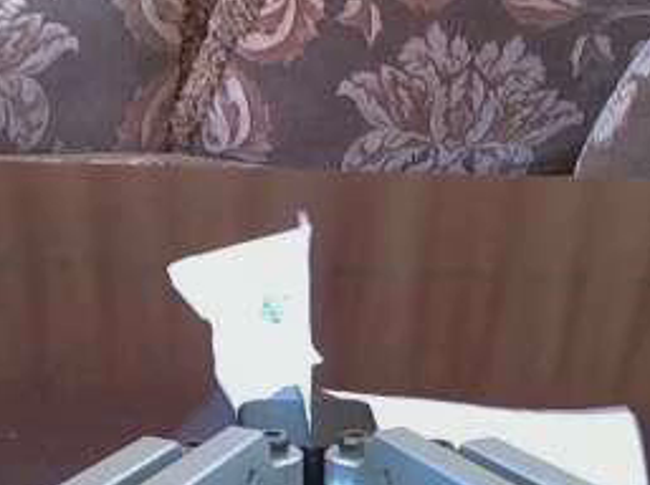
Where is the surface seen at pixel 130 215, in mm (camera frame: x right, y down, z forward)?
(-68, -10, 344)

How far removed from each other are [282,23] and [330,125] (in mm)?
141

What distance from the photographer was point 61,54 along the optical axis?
4.122 feet

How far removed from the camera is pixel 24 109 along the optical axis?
126.8 cm

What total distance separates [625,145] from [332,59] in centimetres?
37.7

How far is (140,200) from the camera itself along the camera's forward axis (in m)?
0.355

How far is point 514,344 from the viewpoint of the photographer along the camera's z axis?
0.289 metres

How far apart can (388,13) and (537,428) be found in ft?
3.400

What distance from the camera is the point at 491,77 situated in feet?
4.124

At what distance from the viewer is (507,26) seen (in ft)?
4.096

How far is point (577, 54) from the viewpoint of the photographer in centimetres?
125.4

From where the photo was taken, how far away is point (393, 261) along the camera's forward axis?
328mm

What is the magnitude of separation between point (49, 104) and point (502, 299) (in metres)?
1.067

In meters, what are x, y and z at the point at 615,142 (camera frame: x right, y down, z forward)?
(0.308, -0.108, 1.074)

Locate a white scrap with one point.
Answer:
(259, 304)
